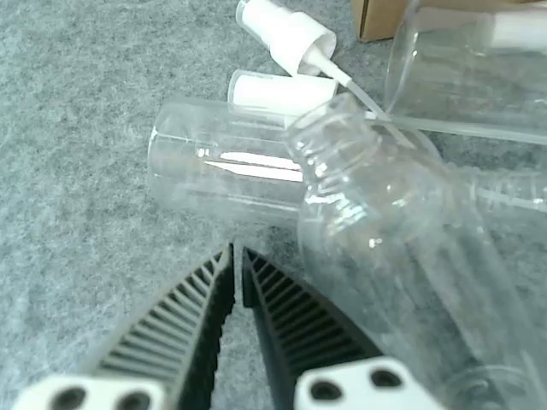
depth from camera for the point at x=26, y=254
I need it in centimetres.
16.9

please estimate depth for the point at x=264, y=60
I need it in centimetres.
17.9

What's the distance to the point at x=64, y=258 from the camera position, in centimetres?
16.9

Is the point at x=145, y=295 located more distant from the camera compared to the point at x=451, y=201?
Yes.

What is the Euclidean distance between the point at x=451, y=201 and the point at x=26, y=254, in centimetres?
17.6

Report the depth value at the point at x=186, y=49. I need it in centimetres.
18.2

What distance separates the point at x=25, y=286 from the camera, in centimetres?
16.6

